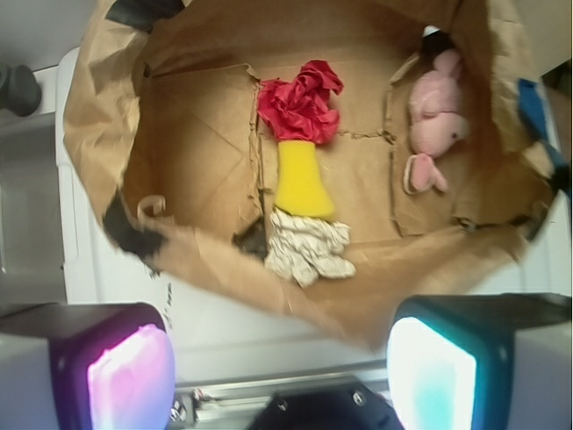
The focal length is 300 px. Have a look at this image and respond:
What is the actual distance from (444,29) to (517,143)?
101 mm

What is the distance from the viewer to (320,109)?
0.210 meters

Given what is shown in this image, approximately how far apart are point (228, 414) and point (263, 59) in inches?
11.40

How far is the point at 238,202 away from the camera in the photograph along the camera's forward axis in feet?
0.755

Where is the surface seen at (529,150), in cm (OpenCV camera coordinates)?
(12.1, -3.3, 12.9)

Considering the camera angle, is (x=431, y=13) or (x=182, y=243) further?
(x=431, y=13)

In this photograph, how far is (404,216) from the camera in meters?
0.226

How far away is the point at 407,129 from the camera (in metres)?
0.230

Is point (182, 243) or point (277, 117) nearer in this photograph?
point (182, 243)

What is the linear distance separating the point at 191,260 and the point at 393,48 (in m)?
0.240

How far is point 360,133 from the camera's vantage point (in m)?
0.235

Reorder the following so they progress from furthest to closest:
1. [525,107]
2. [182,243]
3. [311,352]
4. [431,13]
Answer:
[311,352] → [431,13] → [525,107] → [182,243]

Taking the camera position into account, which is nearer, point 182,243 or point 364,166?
point 182,243

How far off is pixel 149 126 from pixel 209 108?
5.1cm

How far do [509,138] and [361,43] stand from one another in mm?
146

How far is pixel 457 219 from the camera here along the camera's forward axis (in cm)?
22.2

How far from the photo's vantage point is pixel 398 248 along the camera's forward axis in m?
0.227

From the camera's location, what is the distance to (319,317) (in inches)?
4.33

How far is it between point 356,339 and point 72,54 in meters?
0.320

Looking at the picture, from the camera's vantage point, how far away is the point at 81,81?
13.8 cm

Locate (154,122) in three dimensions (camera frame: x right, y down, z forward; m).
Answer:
(-0.097, -0.079, 0.238)

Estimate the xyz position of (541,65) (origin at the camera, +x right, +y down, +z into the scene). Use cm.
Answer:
(22.4, -12.8, 21.6)

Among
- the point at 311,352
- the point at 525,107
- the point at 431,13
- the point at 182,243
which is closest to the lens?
the point at 182,243
